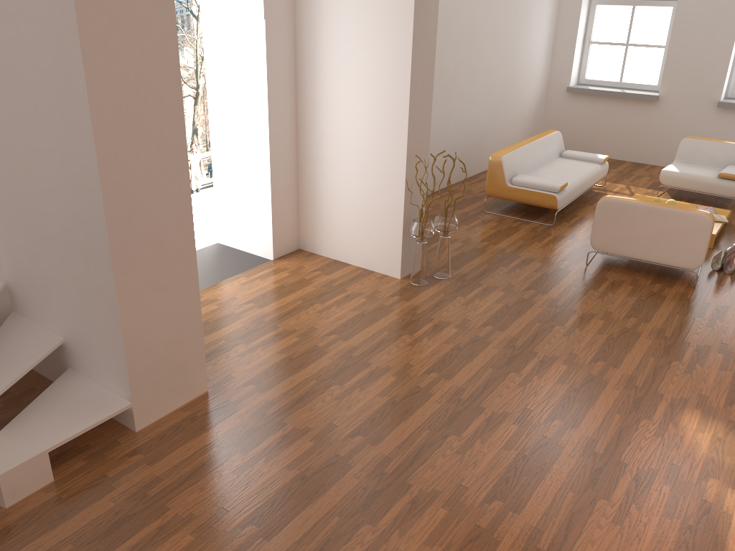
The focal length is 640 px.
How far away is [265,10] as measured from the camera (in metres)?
4.87

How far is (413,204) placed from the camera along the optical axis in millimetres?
5220

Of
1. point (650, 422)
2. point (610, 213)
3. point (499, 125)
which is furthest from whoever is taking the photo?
point (499, 125)

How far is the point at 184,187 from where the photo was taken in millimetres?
3243

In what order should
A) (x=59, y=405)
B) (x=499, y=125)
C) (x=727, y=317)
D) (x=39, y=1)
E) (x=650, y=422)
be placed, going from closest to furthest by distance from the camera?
(x=39, y=1) → (x=59, y=405) → (x=650, y=422) → (x=727, y=317) → (x=499, y=125)

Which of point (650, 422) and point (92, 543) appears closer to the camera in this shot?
point (92, 543)

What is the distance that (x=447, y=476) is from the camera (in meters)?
3.14

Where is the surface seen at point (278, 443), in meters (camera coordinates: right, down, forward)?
(-0.47, 0.88, 3.34)

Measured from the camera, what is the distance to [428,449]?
10.9 ft

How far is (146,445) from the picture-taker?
3.30 meters

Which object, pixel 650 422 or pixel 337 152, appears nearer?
pixel 650 422

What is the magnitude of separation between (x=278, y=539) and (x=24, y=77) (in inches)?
94.1

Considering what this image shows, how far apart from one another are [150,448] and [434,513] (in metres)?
1.48

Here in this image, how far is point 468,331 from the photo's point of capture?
14.9 ft

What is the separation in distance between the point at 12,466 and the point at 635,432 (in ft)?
10.3

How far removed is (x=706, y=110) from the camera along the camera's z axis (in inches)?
349

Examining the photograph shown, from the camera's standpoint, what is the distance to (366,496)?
3.00 metres

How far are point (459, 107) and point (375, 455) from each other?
18.2 feet

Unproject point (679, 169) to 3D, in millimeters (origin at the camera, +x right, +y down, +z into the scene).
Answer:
(3787, -1286, 7730)

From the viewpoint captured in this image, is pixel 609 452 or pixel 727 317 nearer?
pixel 609 452

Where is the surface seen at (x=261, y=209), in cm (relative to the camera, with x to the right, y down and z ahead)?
(-93, -57, 556)

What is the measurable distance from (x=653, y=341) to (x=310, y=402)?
2484mm

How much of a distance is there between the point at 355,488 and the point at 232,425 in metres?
0.82
